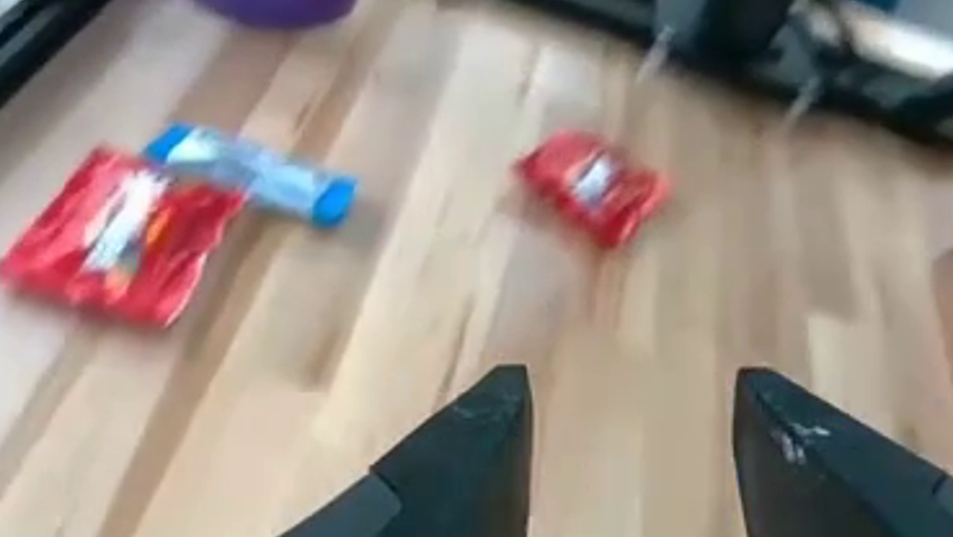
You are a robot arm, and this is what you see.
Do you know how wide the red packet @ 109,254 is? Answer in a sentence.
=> The physical width of the red packet @ 109,254 comes out to 6.9 cm.
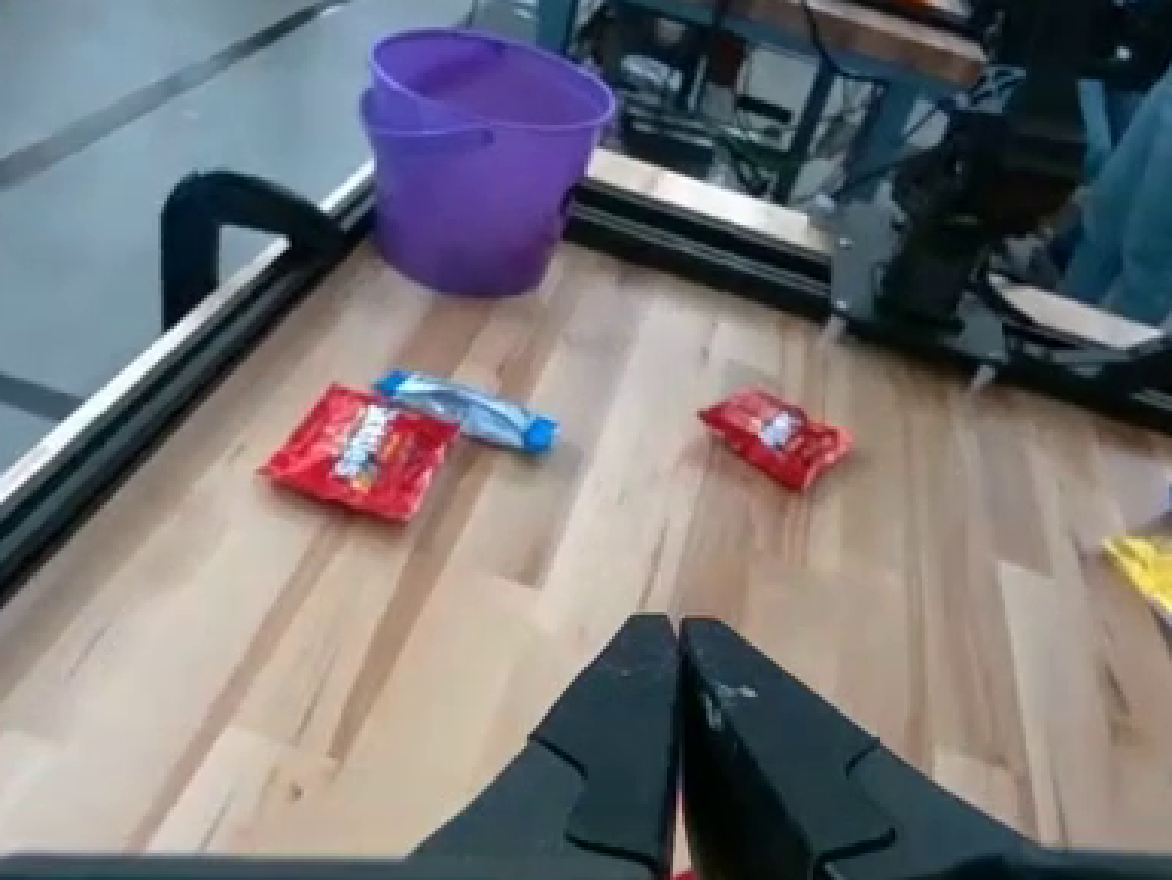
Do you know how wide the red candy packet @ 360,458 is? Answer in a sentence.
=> The physical width of the red candy packet @ 360,458 comes out to 7.0 cm.
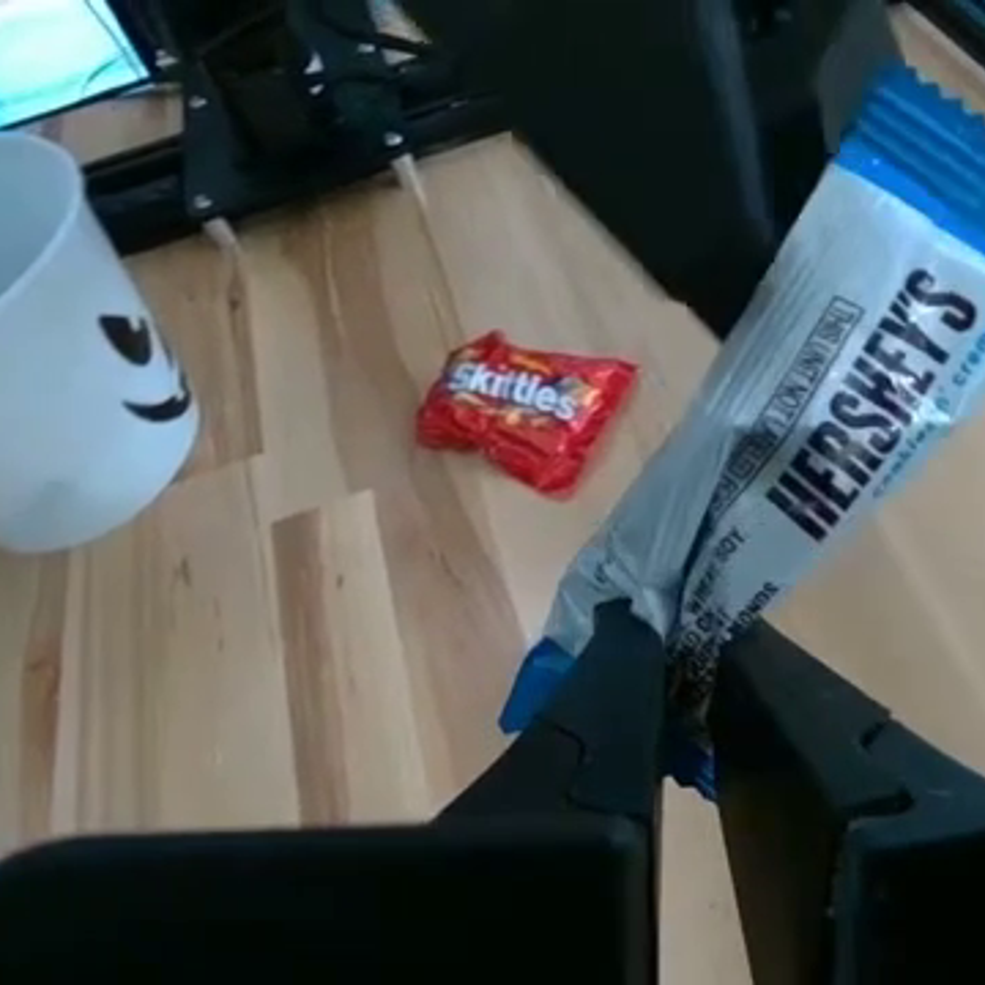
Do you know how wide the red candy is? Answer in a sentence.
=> The physical width of the red candy comes out to 5.1 cm.
